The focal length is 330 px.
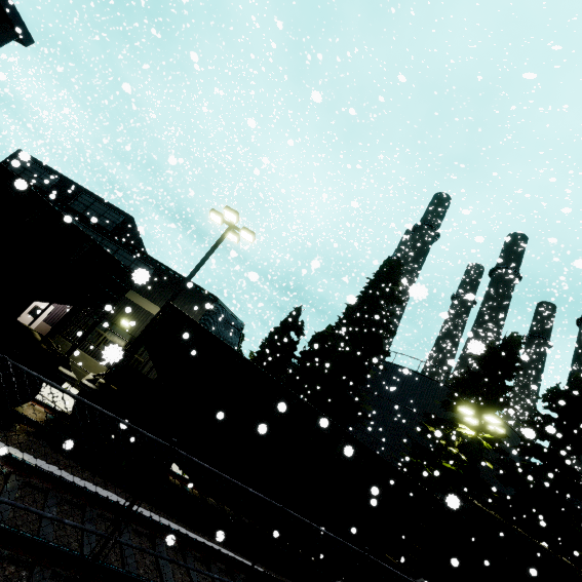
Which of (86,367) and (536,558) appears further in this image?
(86,367)

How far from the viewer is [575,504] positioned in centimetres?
2908

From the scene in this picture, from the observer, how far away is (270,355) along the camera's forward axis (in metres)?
18.8

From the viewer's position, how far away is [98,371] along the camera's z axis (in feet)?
54.9

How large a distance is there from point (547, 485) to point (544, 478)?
6165 mm

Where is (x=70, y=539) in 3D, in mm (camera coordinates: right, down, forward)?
(-3416, 3850, 5089)

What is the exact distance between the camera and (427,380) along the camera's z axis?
26.6 meters

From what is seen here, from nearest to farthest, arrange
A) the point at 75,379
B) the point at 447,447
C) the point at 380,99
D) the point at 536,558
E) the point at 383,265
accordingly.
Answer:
the point at 380,99 → the point at 75,379 → the point at 536,558 → the point at 447,447 → the point at 383,265

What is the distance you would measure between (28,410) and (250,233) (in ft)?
33.3

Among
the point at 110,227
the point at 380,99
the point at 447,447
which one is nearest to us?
the point at 380,99

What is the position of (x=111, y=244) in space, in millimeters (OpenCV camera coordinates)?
(-10804, -2763, 19624)

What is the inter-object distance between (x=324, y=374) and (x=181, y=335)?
16.3 m

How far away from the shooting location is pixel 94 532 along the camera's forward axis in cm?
352

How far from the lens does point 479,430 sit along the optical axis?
715 inches

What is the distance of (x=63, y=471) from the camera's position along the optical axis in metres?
7.29

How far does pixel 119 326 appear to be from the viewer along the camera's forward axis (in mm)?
17735

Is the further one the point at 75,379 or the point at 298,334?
the point at 298,334

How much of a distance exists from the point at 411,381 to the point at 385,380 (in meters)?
2.02

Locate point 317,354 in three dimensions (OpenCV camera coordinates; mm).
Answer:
(2124, 5070, 26140)

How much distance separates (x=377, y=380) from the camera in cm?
2805

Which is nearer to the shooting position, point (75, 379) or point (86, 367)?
point (75, 379)

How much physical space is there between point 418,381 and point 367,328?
7.12m

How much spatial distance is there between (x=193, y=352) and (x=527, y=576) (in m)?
14.9
